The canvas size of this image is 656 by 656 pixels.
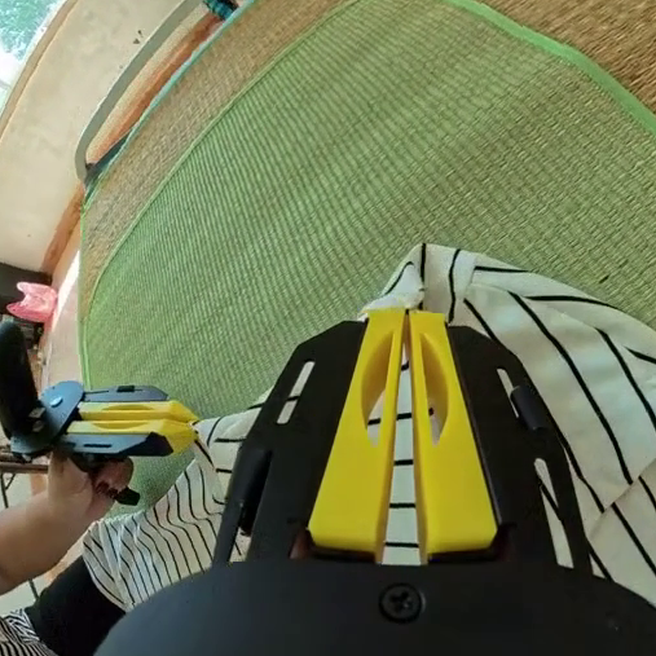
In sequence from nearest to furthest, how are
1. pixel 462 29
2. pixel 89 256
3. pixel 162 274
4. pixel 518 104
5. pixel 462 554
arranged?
pixel 462 554
pixel 518 104
pixel 462 29
pixel 162 274
pixel 89 256

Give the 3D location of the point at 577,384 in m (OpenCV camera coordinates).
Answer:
(0.123, 0.030, 0.150)

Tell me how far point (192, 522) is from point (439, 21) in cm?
52.4

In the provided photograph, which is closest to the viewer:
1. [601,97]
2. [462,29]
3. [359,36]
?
[601,97]

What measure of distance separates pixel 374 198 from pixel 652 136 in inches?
7.62

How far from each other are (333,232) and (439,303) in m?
0.11

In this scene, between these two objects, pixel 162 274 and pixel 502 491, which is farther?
pixel 162 274

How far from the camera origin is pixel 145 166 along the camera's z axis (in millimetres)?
549

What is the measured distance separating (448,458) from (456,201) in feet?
0.62

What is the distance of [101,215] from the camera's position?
2.065 ft

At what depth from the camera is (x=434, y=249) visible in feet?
0.68

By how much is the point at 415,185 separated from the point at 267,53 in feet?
1.16

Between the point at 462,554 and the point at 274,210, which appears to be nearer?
the point at 462,554

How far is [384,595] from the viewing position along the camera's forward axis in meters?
0.05

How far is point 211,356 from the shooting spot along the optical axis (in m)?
0.34

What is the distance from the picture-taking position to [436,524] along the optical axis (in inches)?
2.30

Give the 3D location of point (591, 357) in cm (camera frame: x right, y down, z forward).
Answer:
(12.9, 1.6, 14.6)

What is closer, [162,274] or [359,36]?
[359,36]

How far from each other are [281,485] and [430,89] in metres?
0.29

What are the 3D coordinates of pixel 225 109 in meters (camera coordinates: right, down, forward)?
(-0.147, -0.284, 0.425)

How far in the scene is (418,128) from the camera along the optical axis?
0.24 meters

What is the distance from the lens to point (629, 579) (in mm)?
115

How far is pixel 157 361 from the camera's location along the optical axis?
400 millimetres
